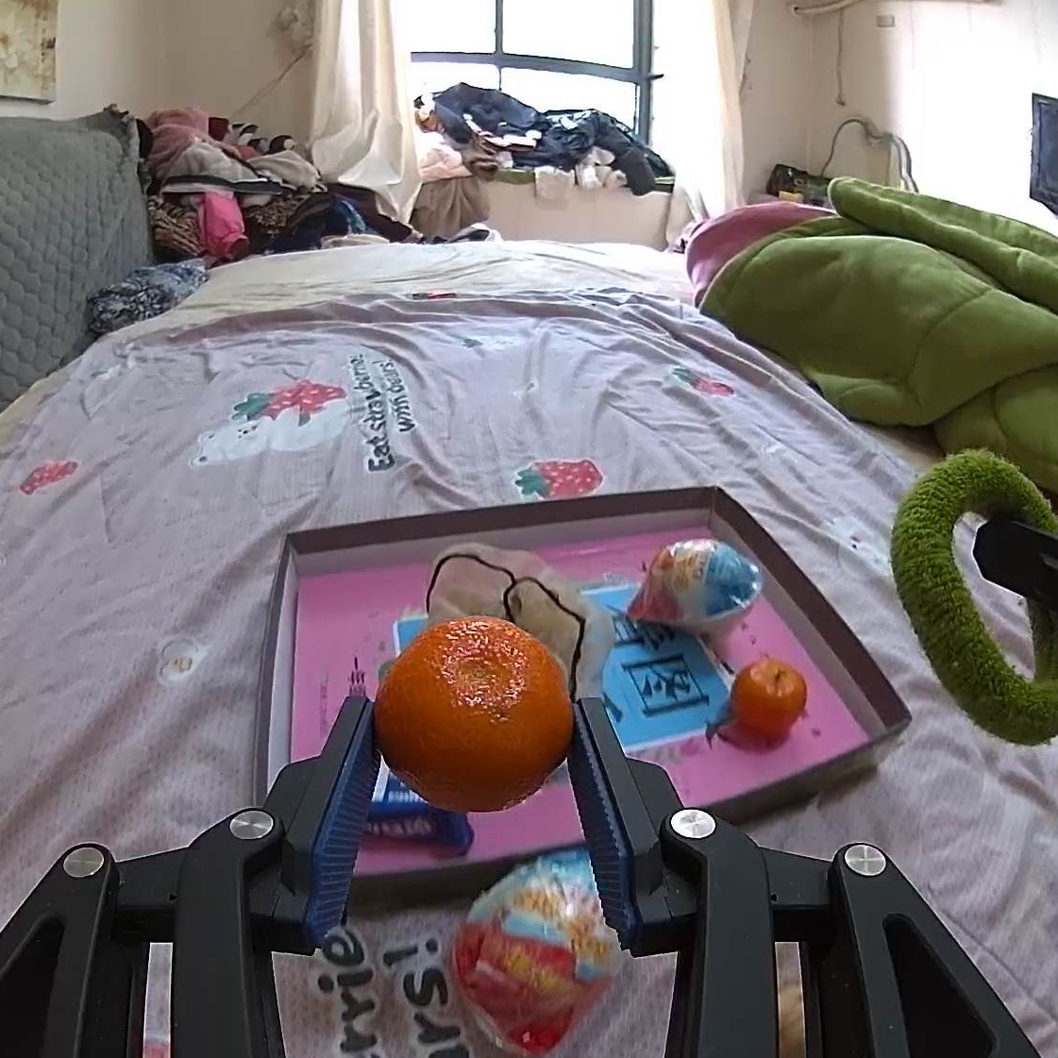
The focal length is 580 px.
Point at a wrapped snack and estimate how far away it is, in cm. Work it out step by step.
Location: (696, 584)
Edges: (685, 631), (711, 539)
Size in pixels = √((711 - 685)² + (631 - 539)²) = 96 px
Physical size ≈ 5.0 cm
Distance = focal length · physical size / size in pixels = 580 · 5.0 / 96 = 30.2 cm
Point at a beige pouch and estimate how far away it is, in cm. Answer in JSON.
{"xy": [517, 596], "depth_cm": 27.8}
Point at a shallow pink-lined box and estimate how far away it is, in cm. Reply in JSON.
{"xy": [818, 689], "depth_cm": 27.4}
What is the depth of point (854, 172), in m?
2.23
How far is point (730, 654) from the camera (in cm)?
30.3
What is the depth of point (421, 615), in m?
0.33
